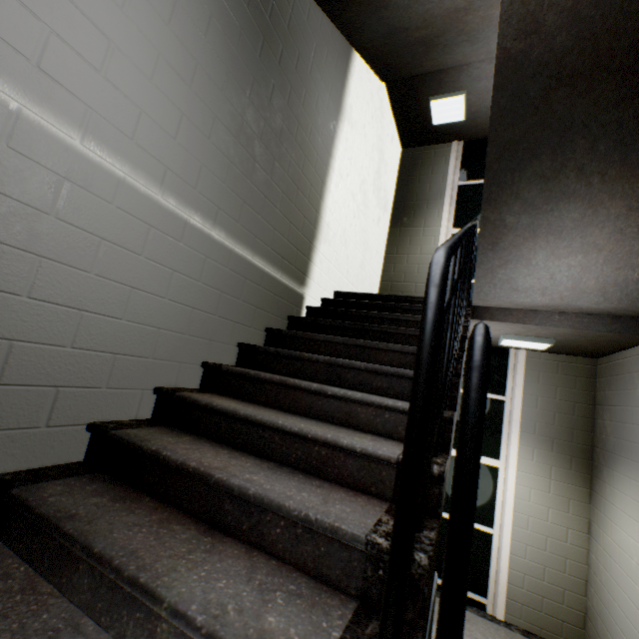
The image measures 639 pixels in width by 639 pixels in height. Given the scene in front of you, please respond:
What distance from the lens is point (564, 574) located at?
12.4 ft

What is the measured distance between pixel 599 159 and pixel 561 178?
0.65 ft

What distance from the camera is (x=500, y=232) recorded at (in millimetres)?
2539

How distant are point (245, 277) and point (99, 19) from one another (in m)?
1.44

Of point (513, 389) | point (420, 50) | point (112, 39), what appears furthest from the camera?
point (513, 389)

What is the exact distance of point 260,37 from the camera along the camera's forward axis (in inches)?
88.4

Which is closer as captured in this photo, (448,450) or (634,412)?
(448,450)

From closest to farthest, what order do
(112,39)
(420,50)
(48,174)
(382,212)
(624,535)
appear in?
(48,174), (112,39), (624,535), (420,50), (382,212)

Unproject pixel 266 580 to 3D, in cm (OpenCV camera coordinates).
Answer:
(-15, 73, 89)

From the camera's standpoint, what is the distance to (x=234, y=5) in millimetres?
2004

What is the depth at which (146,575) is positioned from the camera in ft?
2.71

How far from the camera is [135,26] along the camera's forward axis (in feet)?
4.87

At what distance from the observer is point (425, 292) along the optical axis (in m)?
0.78

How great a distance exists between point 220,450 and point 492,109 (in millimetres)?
2495

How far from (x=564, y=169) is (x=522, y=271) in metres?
0.86

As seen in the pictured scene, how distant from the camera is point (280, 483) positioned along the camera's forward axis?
1157mm

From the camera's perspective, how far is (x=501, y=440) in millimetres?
4465

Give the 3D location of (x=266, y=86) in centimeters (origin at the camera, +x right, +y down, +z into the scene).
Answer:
(-39, -172, 235)

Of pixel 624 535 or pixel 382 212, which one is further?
pixel 382 212

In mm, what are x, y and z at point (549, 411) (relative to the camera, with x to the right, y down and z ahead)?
(3019, 1212, 4191)

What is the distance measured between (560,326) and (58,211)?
3.78 m

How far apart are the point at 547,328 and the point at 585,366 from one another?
5.40ft

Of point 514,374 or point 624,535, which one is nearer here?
point 624,535
